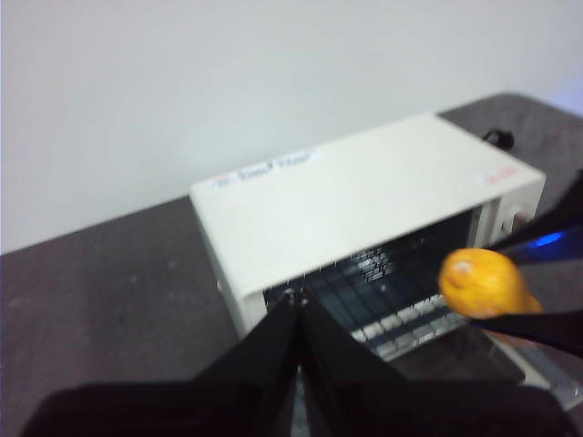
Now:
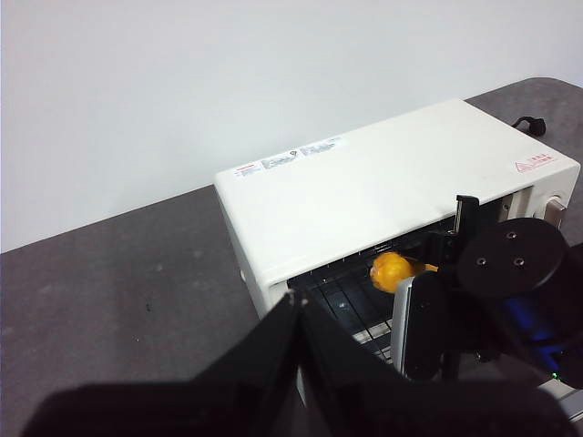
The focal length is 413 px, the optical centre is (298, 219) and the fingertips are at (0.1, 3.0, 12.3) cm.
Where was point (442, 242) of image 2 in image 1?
[414, 254]
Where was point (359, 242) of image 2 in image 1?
[334, 252]
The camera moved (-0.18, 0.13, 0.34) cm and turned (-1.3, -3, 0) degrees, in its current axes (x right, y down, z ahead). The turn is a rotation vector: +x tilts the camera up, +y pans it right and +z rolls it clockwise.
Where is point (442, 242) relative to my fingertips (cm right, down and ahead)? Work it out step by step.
In image 1: (414, 254)
Lens distortion: small
Without the rotation = (414, 254) rotated by (1.3, 3, 0) degrees = (437, 245)
Disparity in x = 437 − 442 = -5 px, too small to triangulate
Estimated depth ≈ 31.6 cm
Right of the camera = (x − centre x) × depth ÷ focal length = (442 − 298) × 31.6 ÷ 413 = 11.0 cm
Down from the camera = (y − centre y) × depth ÷ focal length = (242 − 219) × 31.6 ÷ 413 = 1.8 cm
Offset = (right, down, depth) − fingertips = (11.0, 1.8, 31.6) − (0.1, 3.0, 12.3) = (10.9, -1.2, 19.3) cm
Between the fingers? no
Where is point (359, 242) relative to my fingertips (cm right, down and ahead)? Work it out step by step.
In image 1: (334, 252)
Lens distortion: small
Without the rotation = (334, 252) rotated by (1.3, 3, 0) degrees = (356, 243)
Disparity in x = 356 − 359 = -3 px, too small to triangulate
Estimated depth ≈ 38.2 cm
Right of the camera = (x − centre x) × depth ÷ focal length = (359 − 298) × 38.2 ÷ 413 = 5.6 cm
Down from the camera = (y − centre y) × depth ÷ focal length = (242 − 219) × 38.2 ÷ 413 = 2.1 cm
Offset = (right, down, depth) − fingertips = (5.6, 2.1, 38.2) − (0.1, 3.0, 12.3) = (5.5, -0.9, 25.9) cm
Between the fingers? no
